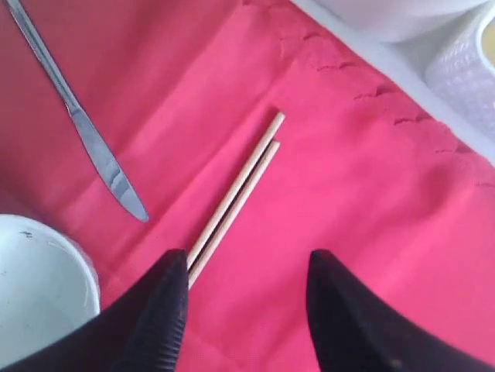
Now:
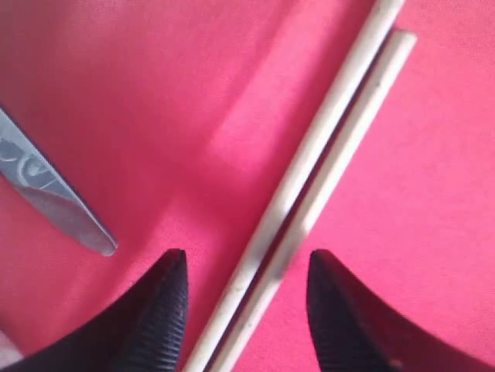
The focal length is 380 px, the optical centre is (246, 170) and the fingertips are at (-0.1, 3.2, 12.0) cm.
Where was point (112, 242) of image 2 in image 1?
[146, 215]
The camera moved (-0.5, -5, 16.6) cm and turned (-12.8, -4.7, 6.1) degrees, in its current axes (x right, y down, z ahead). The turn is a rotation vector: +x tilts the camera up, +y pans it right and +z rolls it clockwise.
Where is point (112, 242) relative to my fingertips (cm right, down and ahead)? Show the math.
Match in image 1: (146, 215)
Lens distortion: small
Corrected for the turn = (146, 215) rotated by (12.8, 4.7, -6.1) degrees = (180, 138)
Parallax in y = 138 - 242 = -104 px
Pixels from centre = 138 - 170 = -32 px
Depth = (focal length × move down - pixels from centre × move ahead) / parallax = (380 × (-5) - (-32) × 16.6) / (-104) = (-1900 - (-531.2)) / (-104) = -1368.8 / (-104) = 13.2 cm
Right of the camera = (x - centre x) × depth / focal length = (112 - 246) × 13.2 / 380 = -4.7 cm
Down from the camera = (y - centre y) × depth / focal length = (242 - 170) × 13.2 / 380 = 2.5 cm
Offset = (right, down, depth) - fingertips = (-4.7, 2.5, 13.2) - (-0.1, 3.2, 12.0) = (-4.6, -0.7, 1.2) cm
Between the fingers? maybe
